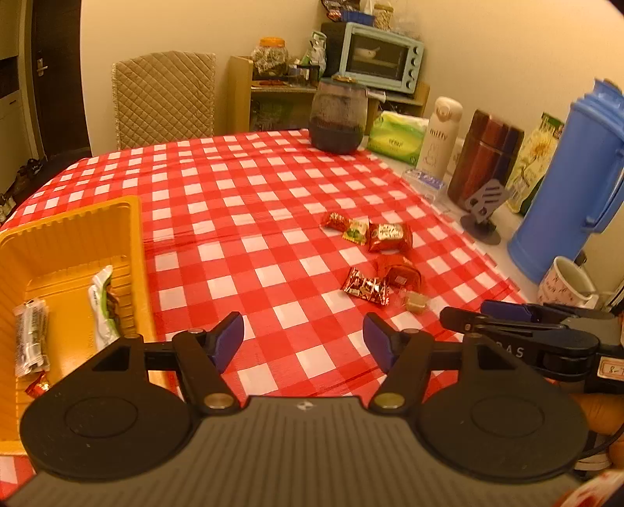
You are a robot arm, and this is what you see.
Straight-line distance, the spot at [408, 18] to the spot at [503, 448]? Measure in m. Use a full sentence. The distance of the spot at [408, 18] from the spot at [503, 448] is about 1.646 m.
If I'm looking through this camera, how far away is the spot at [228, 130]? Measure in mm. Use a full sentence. Looking through the camera, the spot at [228, 130] is about 1327 mm away.
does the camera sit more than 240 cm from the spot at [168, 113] no
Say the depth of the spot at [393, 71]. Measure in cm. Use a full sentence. The camera is separated from the spot at [393, 71] by 121.0 cm.
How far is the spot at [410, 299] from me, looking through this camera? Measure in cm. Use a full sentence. The spot at [410, 299] sits 30.9 cm from the camera.
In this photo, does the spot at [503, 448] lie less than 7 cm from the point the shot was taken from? yes
